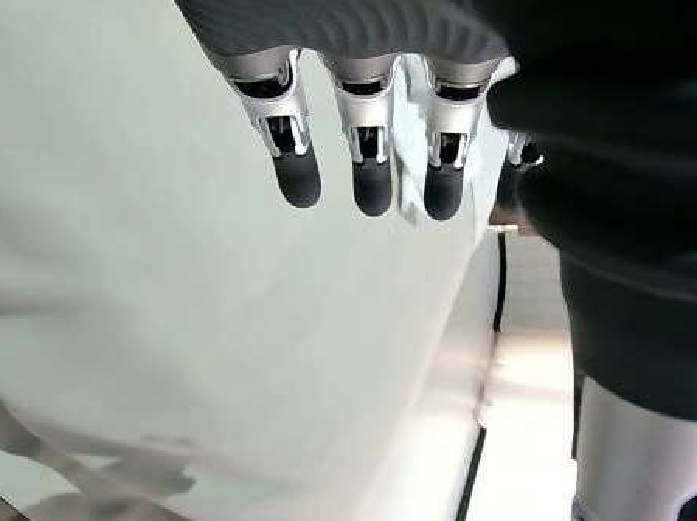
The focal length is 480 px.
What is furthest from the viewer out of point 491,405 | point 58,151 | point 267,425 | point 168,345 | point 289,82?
point 491,405

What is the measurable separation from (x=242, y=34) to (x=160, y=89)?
0.197m

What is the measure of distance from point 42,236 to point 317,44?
0.714ft

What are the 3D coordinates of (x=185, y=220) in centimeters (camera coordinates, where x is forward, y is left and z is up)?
(29.2, 9.1, 2.2)

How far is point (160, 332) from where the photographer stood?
0.302m

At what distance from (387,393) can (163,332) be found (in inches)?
10.44

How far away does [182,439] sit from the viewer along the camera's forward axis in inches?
13.60

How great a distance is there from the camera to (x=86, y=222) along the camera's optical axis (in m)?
0.262

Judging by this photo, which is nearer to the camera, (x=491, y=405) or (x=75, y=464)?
(x=75, y=464)

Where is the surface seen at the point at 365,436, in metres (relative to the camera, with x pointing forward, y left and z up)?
(0.475, -0.019, -0.179)

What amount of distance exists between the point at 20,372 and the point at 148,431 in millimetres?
83

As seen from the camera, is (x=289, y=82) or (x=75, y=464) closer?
(x=289, y=82)

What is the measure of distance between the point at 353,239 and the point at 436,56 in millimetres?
326

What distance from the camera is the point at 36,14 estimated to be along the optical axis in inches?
9.00

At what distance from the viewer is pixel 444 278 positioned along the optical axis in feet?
1.980

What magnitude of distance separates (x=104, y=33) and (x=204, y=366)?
19.1cm

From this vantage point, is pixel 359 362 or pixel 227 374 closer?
pixel 227 374

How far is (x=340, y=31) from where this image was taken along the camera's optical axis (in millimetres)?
86

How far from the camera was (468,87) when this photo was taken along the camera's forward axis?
12.8cm

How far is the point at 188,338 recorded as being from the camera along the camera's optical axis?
0.312 meters

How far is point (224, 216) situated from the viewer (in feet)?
1.014

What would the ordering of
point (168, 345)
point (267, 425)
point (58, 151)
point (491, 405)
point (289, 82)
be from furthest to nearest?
point (491, 405)
point (267, 425)
point (168, 345)
point (58, 151)
point (289, 82)

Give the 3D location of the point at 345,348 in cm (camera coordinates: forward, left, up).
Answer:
(42.1, 0.1, -7.7)
